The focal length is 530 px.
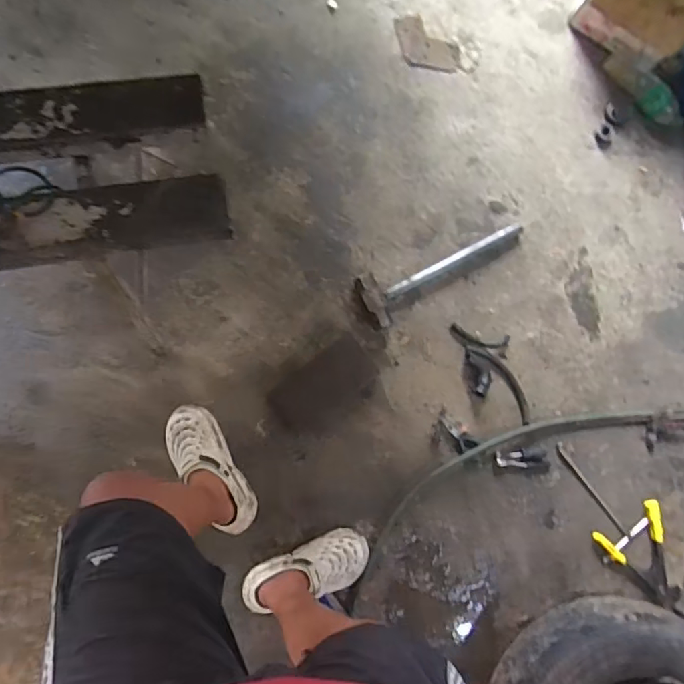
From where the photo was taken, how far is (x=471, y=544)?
1.350 m

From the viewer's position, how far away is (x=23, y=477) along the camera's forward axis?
49.07 inches

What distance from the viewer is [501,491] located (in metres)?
1.373

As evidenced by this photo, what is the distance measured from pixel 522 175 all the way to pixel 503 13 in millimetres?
465

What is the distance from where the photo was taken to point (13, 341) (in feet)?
4.183

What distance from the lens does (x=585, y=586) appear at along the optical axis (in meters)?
1.374

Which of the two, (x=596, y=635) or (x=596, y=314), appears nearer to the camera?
(x=596, y=635)

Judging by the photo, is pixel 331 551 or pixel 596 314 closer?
pixel 331 551

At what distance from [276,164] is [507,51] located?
69.2 centimetres

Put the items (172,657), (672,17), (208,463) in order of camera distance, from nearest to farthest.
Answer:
(172,657), (208,463), (672,17)

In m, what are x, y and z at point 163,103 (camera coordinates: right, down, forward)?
(-0.282, -0.376, 0.850)

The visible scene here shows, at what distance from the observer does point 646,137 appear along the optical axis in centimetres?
145.9

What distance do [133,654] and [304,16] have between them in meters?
1.491

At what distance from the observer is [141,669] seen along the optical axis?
49.6 cm

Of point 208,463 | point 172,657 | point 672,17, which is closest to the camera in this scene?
point 172,657

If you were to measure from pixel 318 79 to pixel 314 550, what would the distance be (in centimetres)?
119.5

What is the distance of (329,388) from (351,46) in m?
0.926

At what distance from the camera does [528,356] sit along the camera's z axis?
1.394m

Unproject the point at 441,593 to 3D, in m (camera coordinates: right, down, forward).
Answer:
(0.248, 0.628, 1.324)

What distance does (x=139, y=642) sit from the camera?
514 mm

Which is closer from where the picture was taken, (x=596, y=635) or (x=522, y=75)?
(x=596, y=635)

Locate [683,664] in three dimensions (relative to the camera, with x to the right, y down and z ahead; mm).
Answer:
(788, 743, 1220)

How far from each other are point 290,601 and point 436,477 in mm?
489
